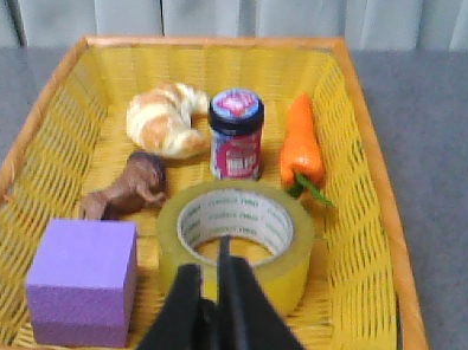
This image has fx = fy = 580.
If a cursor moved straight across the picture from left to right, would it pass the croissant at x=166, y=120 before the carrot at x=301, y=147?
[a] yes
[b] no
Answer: a
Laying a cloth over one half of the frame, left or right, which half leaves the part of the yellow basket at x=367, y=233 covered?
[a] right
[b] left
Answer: a
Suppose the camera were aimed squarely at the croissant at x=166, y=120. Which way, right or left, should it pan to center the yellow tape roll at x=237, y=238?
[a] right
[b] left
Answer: a
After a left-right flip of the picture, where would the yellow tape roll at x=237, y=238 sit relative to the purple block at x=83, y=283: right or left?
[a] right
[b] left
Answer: b
